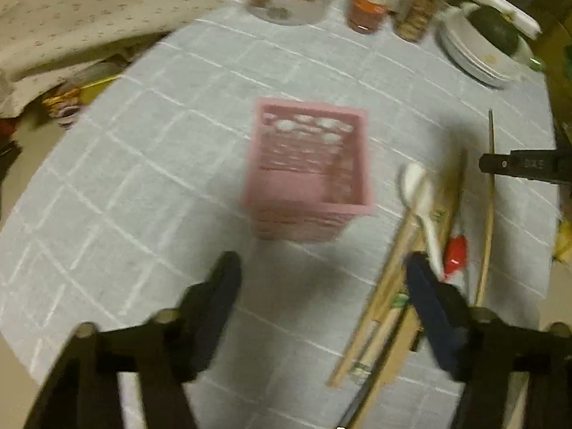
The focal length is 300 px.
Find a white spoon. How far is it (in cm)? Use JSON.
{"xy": [422, 198], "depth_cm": 29.5}
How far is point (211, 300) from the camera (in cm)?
8.2
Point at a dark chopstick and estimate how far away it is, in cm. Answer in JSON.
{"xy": [353, 407], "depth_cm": 19.9}
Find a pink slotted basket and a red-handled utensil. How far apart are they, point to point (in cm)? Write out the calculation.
Pink slotted basket: at (309, 174), depth ≈ 27.9 cm
Red-handled utensil: at (456, 253), depth ≈ 27.8 cm
Offset across the image ≈ 17.2 cm
Depth offset = 27.9 - 27.8 = 0.1 cm
Straight-line distance = √(offset across the image² + depth offset²) = √(17.2² + 0.1²) = 17.2 cm
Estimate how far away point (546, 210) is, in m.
0.338
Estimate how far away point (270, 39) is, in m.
0.357
